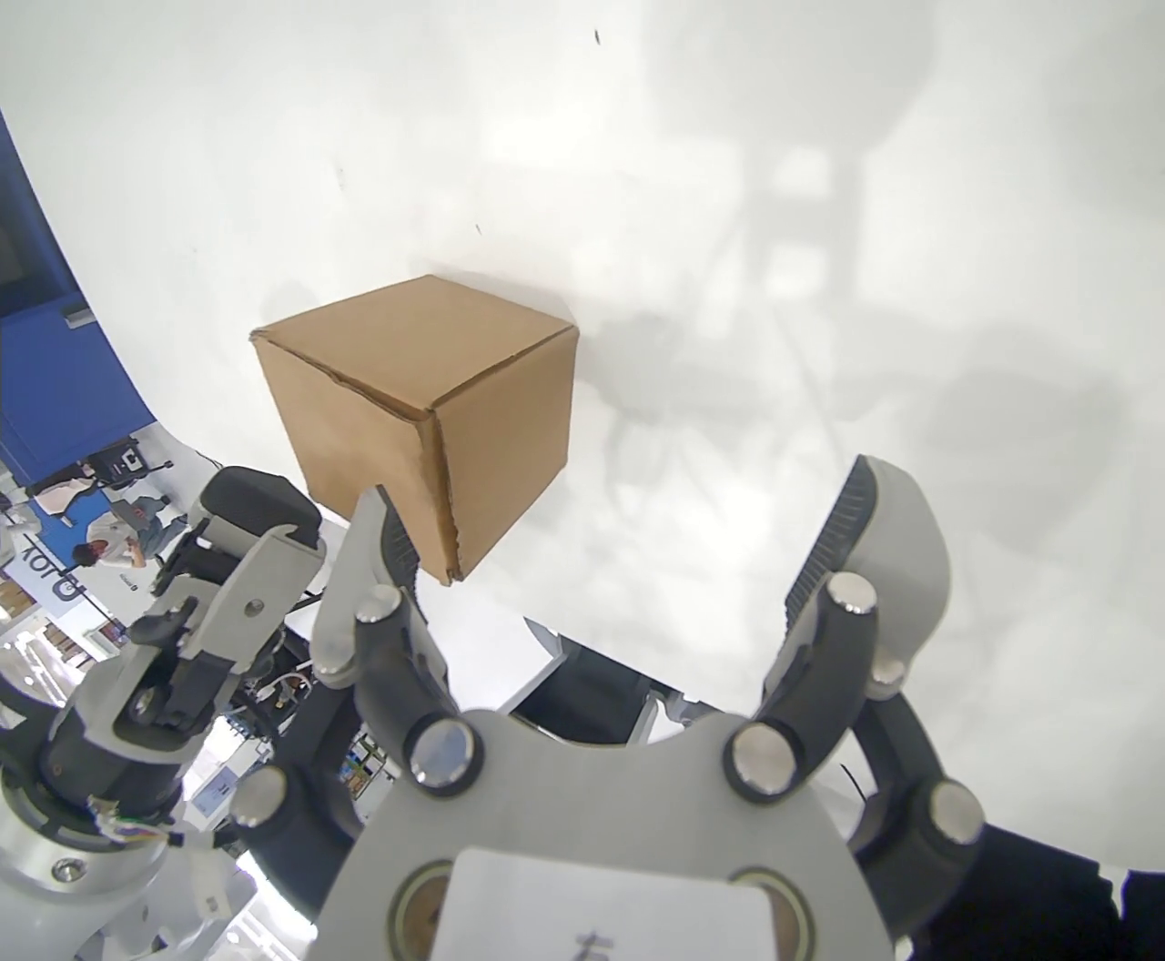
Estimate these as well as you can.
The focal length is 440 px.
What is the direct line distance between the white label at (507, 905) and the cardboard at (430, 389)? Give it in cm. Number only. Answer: 10.7
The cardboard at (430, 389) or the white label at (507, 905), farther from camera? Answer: cardboard
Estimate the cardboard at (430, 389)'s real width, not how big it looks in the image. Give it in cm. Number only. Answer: 11.3
